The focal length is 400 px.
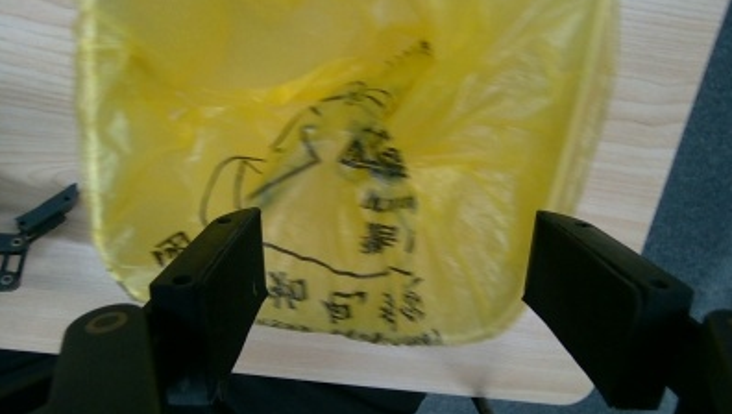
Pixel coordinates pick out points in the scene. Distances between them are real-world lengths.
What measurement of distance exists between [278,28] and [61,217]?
182 mm

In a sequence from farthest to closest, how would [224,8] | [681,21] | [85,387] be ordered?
1. [681,21]
2. [224,8]
3. [85,387]

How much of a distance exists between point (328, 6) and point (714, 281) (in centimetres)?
122.9

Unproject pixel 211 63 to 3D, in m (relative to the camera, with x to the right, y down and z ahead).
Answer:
(-0.095, -0.088, 0.244)

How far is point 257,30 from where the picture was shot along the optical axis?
0.248m

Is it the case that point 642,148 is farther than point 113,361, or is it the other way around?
point 642,148

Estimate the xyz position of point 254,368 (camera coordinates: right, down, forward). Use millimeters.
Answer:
(-89, 129, 318)

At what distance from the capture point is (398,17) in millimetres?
249

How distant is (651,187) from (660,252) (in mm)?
875

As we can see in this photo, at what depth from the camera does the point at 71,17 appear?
0.246 m

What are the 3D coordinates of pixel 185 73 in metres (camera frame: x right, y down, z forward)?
(-0.107, -0.079, 0.235)

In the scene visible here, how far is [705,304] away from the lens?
1036mm

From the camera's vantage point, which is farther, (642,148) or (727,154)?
(727,154)

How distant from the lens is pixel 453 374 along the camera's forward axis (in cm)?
33.0

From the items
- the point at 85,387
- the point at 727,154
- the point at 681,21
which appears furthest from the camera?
the point at 727,154

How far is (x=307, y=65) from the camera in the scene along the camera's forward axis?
0.256 m

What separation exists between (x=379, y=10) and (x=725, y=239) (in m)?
1.169

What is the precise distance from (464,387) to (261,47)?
302mm

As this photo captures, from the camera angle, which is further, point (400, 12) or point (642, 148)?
point (642, 148)

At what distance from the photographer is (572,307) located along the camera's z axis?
8.3 cm

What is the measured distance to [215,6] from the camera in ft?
0.762

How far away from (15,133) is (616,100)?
408 millimetres

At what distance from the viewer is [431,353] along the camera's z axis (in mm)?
324
